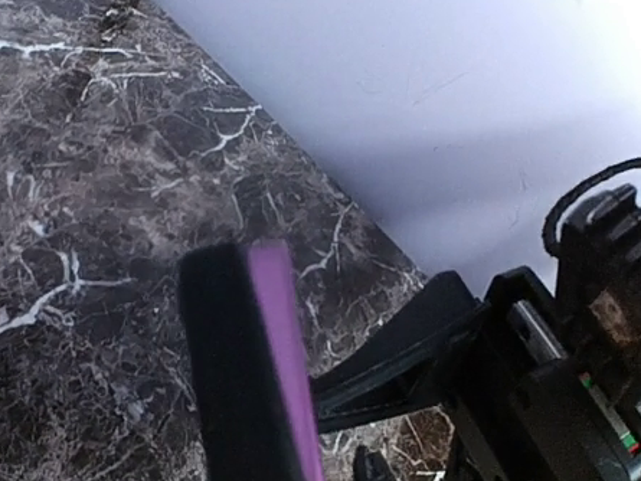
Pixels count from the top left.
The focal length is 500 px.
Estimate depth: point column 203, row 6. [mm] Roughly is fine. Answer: 679
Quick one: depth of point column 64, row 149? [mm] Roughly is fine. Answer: 351
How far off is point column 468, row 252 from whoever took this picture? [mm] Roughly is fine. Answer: 671
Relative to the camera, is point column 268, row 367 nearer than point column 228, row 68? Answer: yes
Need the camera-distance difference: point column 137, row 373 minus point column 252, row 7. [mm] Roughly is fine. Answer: -369
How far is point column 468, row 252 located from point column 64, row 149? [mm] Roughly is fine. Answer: 528
